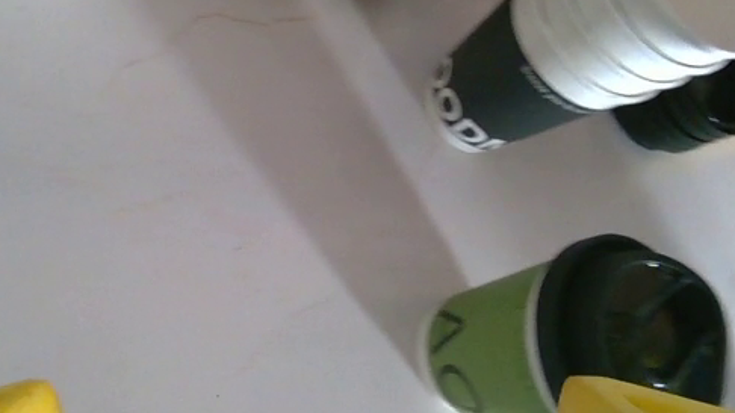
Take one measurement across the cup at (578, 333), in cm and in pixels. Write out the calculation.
Physical size ≈ 13.4 cm
Edge pixels: (422, 361), (720, 308)
Size in the image = √((720 − 422)² + (361 − 308)²) = 303 px
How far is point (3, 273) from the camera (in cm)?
25.1
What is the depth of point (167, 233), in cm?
28.3
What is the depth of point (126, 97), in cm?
29.5
